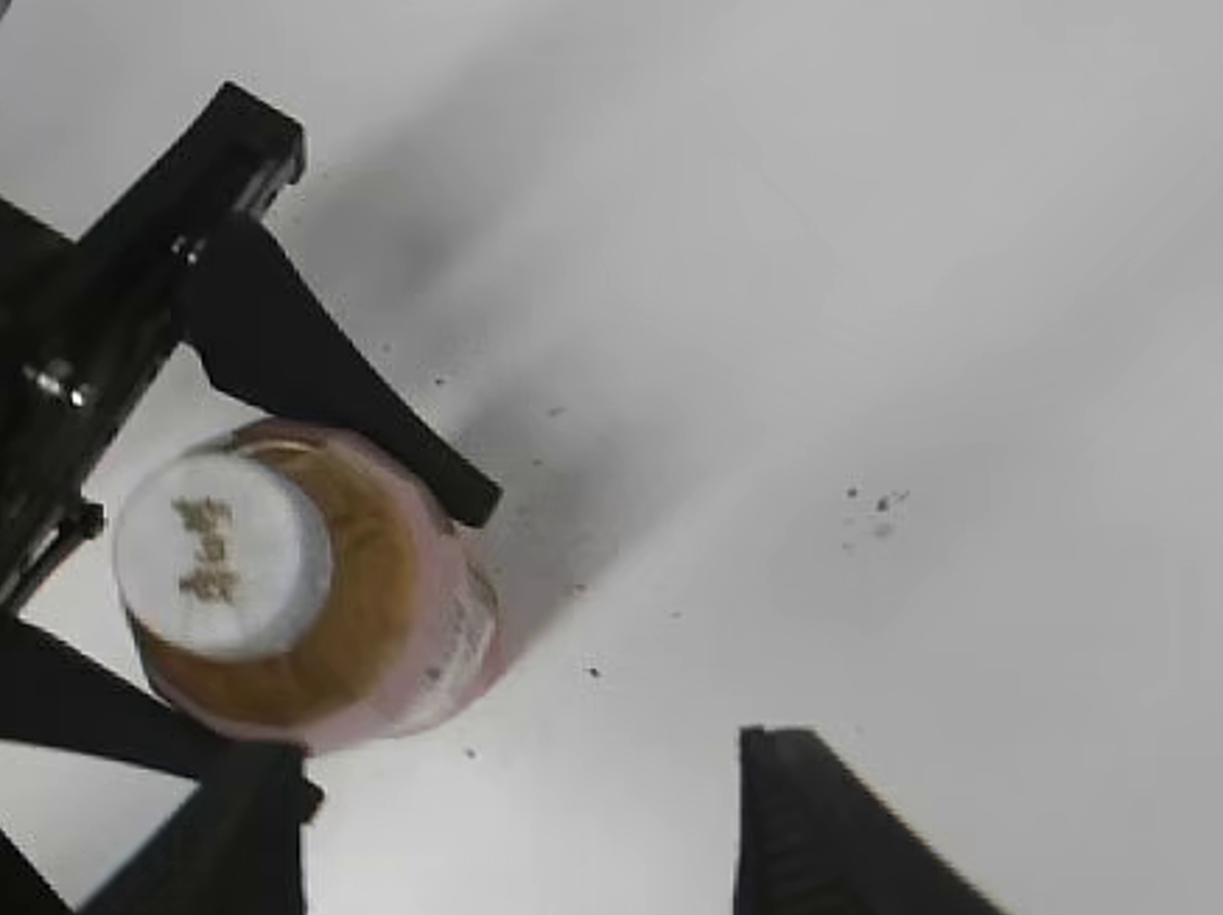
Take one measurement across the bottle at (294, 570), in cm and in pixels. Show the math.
True size: about 5.9 cm
Opposite edges: (237, 428), (363, 742)
Size in the image = sqrt((363 - 237)^2 + (742 - 428)^2) = 338 px
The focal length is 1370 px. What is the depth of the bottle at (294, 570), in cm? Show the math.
Depth = focal length * true size / size in the image = 1370 * 5.9 / 338 = 23.9 cm
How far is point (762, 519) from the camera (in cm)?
40.7
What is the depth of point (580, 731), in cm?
40.4
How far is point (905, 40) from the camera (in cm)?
41.8
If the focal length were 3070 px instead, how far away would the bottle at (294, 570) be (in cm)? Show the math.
Depth = focal length * true size / size in the image = 3070 * 5.9 / 338 = 53.6 cm
